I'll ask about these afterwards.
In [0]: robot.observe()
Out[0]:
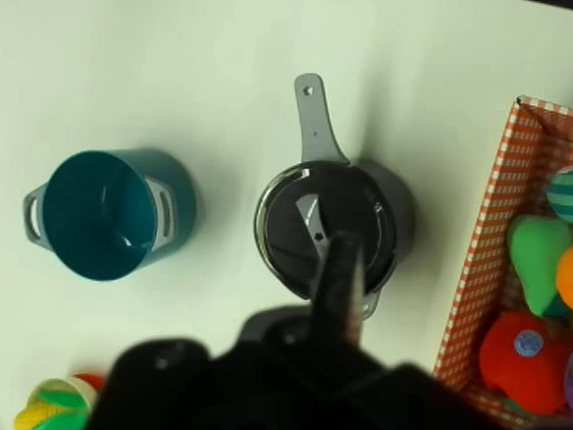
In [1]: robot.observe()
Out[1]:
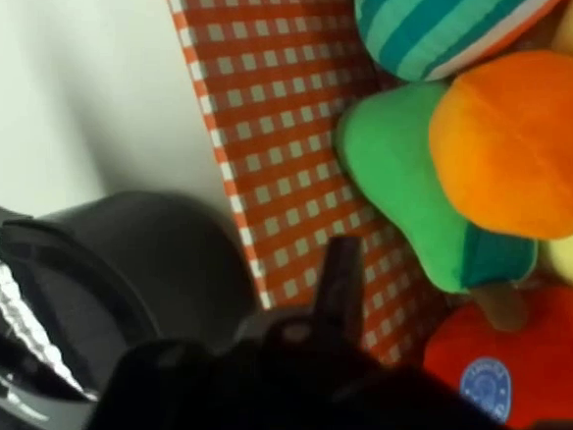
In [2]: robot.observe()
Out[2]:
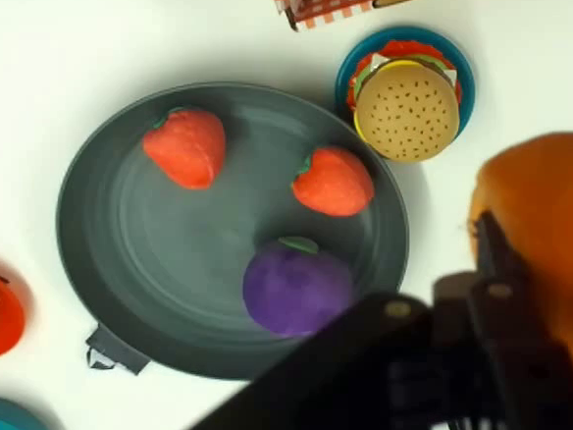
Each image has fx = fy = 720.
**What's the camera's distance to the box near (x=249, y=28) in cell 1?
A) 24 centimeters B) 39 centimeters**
A

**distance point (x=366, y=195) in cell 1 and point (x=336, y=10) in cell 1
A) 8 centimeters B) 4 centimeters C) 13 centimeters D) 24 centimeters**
A

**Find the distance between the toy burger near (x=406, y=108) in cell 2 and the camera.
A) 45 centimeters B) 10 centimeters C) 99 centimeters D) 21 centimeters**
A

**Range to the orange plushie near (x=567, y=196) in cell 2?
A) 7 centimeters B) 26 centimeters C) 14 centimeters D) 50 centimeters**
C

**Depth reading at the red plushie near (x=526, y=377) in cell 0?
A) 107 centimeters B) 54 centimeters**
B

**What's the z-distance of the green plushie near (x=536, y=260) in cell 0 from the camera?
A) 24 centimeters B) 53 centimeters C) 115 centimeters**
B

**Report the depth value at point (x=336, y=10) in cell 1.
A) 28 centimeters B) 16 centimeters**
A

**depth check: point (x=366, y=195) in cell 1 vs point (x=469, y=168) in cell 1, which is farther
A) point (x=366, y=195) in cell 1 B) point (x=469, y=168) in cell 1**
A

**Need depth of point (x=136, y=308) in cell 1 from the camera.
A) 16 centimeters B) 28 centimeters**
B

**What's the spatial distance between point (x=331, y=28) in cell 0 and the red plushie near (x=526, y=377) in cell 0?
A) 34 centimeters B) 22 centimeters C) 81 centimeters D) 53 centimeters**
A

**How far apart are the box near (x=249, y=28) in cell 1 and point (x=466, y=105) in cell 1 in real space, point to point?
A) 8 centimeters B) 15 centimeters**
A

